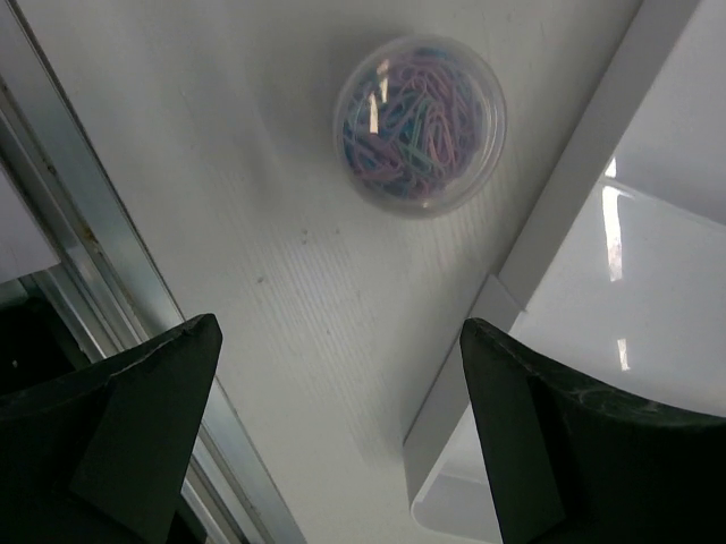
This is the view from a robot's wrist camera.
Operator: Can you tell how much farther the camera is from the point at x=326, y=511 than from the point at x=689, y=381? Give it in inches.
Robot: 1.9 inches
Operator: What distance is there between the point at x=446, y=258 and the point at x=145, y=528? Give it in inches.
Robot: 6.5 inches
Operator: What's the distance to the point at x=145, y=528 from the camera position? Give it in inches.
Robot: 4.0 inches
Operator: Find the distance between the point at x=140, y=495 and the camera. Give it in inches.
Robot: 3.9 inches
Operator: Give me the direct distance from the point at x=140, y=495 to the point at x=263, y=342. Give it in inches.
Robot: 5.6 inches
Operator: Distance of the point at x=326, y=511 relative to the point at x=448, y=230? Give it in inches.
Robot: 7.9 inches
Operator: Please report the distance between the lens and the point at x=448, y=230. Give it in inches.
Robot: 8.4 inches
Operator: Say the depth of the point at x=263, y=342. Give it in inches.
Robot: 9.4 inches
